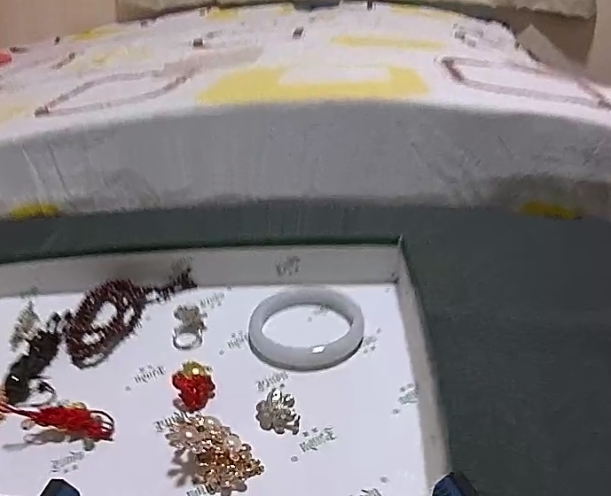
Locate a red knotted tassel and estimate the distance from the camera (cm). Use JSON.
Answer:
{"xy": [69, 419], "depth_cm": 25.4}

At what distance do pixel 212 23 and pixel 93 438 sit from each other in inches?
56.06

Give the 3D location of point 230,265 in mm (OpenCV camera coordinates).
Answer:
(-50, 11, 359)

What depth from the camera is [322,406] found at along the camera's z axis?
268 mm

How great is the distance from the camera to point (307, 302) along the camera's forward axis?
1.123 feet

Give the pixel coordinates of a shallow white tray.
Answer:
(415, 355)

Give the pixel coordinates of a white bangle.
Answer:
(306,329)

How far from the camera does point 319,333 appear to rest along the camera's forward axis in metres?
0.32

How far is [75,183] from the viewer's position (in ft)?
1.87

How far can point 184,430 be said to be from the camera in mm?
257

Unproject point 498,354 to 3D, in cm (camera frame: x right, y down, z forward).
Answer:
(11.2, 5.8, 29.5)

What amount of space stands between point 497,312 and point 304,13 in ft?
4.76

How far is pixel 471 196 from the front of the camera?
1.723 ft

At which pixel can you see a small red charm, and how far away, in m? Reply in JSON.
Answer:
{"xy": [193, 383], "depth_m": 0.269}

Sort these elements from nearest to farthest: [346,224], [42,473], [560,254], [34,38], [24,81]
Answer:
[42,473] → [560,254] → [346,224] → [24,81] → [34,38]

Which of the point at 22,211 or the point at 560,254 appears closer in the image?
the point at 560,254

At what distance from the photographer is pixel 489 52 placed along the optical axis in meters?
0.92

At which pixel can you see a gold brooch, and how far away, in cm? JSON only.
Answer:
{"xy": [215, 448], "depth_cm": 24.6}

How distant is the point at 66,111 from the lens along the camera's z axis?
659mm

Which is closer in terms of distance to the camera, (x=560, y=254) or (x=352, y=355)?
(x=352, y=355)

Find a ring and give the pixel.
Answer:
[189, 326]

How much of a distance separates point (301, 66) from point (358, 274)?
43.6 cm

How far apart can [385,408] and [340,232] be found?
0.743 ft
